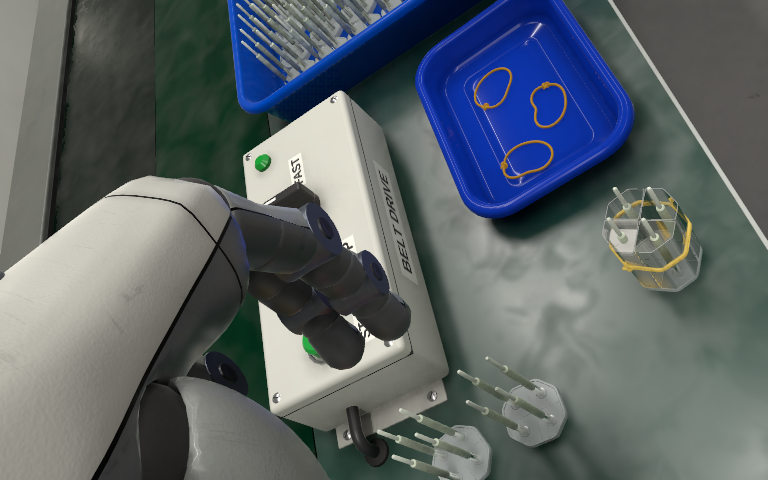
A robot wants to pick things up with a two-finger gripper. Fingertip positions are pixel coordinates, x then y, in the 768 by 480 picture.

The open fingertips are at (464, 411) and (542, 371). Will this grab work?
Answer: Yes

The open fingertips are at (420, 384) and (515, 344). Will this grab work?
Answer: No

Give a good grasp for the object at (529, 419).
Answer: [[481, 438], [526, 354]]

